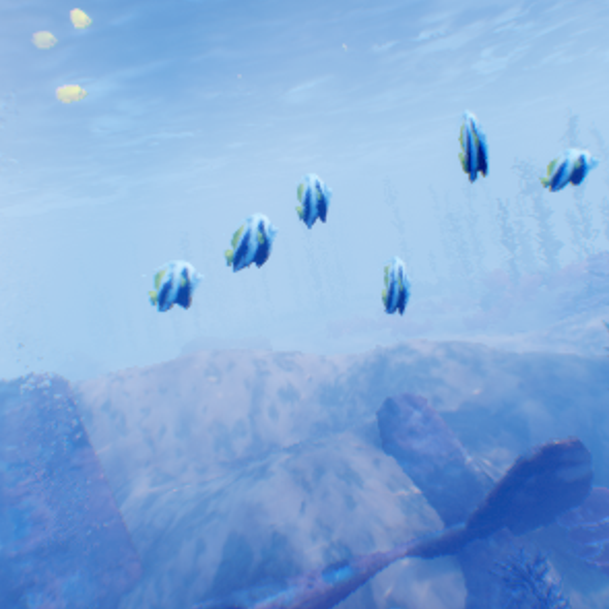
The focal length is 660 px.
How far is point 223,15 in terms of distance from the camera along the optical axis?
65.3 ft

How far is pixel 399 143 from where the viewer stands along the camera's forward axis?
2421 inches

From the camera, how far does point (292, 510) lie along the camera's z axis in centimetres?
951

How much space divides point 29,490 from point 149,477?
92.5 inches

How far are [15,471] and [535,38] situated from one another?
2978 cm

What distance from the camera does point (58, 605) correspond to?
1020cm

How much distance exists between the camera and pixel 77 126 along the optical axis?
98.7ft

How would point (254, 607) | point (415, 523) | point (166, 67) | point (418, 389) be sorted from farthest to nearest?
1. point (166, 67)
2. point (418, 389)
3. point (415, 523)
4. point (254, 607)

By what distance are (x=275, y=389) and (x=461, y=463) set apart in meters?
5.39

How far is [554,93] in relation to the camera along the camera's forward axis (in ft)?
166

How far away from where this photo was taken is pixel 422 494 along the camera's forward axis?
9807 mm

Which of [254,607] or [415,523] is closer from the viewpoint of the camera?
[254,607]

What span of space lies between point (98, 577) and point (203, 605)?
102 inches

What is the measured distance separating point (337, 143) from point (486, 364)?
42.0 metres

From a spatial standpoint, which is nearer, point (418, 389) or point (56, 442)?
point (56, 442)

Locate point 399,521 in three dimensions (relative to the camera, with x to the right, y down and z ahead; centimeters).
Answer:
(132, 293, 934)

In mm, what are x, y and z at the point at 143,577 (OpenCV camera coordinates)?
(-2333, 3937, 10221)

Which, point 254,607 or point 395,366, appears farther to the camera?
point 395,366

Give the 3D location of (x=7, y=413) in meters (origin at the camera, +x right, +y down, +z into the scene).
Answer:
(-5.49, 1.97, 12.78)

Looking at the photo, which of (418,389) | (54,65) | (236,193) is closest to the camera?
(418,389)

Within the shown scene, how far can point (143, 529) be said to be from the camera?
11.6 m

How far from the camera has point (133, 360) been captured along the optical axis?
153 ft

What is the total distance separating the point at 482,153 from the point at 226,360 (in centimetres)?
1186
